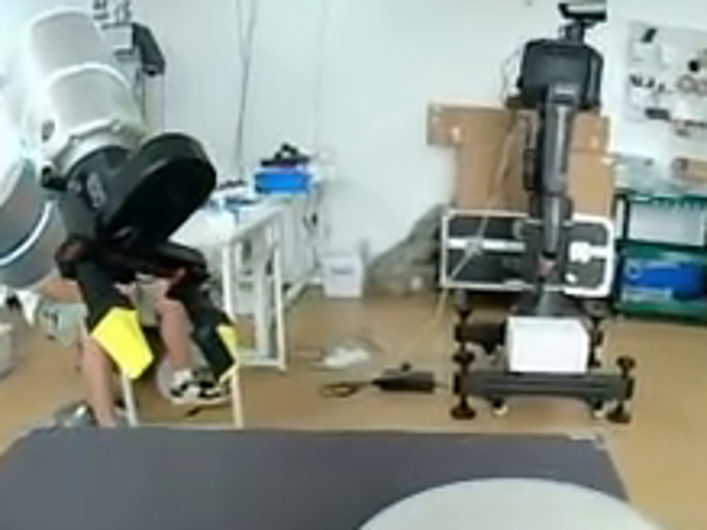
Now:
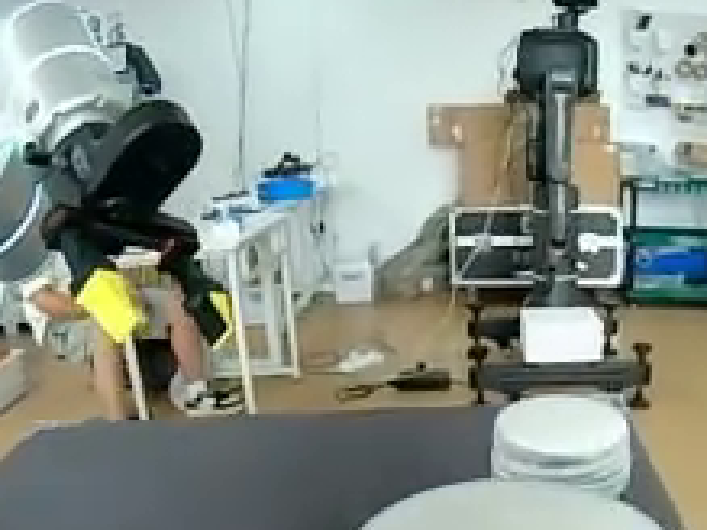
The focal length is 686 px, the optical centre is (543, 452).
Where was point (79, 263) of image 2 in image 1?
[93, 294]
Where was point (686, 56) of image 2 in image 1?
[688, 71]
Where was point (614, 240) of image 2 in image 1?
[605, 251]
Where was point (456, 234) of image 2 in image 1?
[449, 236]
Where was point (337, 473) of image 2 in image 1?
[328, 492]
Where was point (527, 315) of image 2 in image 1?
[515, 322]
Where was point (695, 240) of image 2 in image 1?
[685, 256]
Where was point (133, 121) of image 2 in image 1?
[151, 154]
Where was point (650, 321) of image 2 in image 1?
[635, 334]
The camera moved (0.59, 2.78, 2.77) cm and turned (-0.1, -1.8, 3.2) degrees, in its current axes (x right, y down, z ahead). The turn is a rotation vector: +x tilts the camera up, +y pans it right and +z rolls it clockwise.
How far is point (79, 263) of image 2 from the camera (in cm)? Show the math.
Same point in image 1: (93, 294)
Lens distortion: too large to triangulate
Depth by eye ~ 31.8 cm
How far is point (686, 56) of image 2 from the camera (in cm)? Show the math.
Same point in image 1: (688, 71)
Lens distortion: too large to triangulate
Depth by eye ~ 384.2 cm
